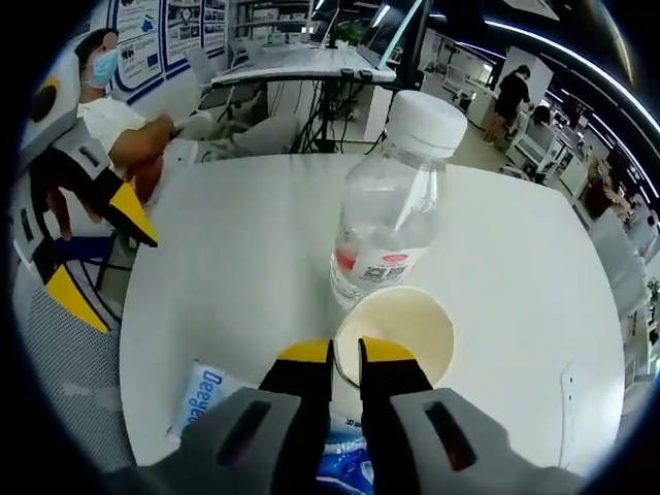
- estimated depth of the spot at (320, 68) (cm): 21.8
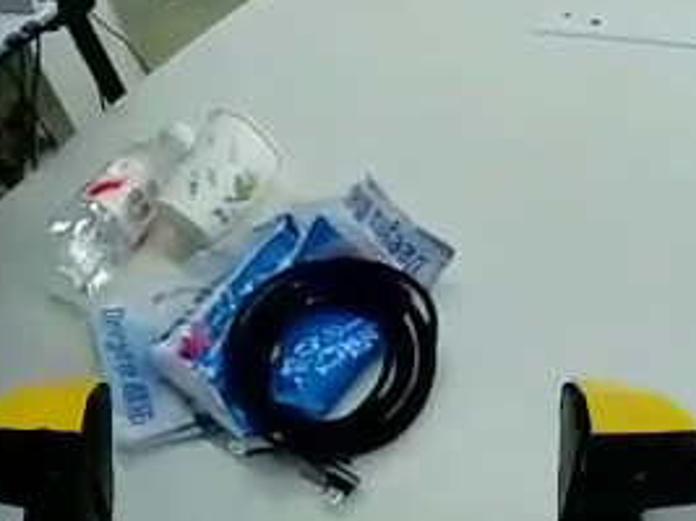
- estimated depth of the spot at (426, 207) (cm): 36.1
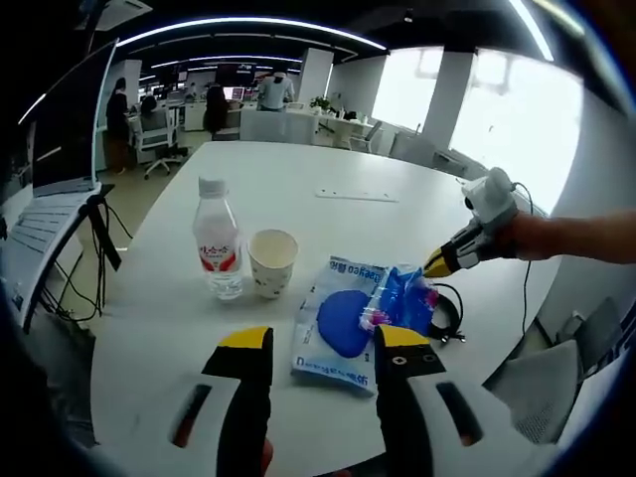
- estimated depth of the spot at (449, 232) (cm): 58.4
